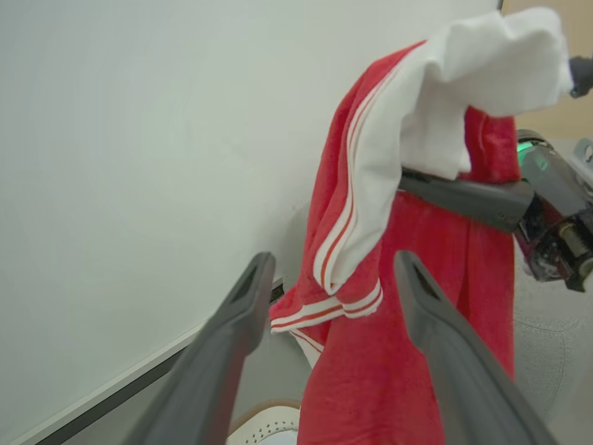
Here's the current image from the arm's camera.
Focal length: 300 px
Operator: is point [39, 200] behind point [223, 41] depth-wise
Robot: No.
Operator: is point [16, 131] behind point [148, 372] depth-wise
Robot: No.
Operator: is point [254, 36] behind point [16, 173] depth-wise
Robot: Yes.
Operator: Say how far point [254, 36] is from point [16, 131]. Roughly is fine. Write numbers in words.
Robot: Forty-one centimetres.
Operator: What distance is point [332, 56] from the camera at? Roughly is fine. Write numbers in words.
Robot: Seventy-three centimetres.
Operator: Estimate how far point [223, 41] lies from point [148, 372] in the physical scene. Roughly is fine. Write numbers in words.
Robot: Sixty-eight centimetres.
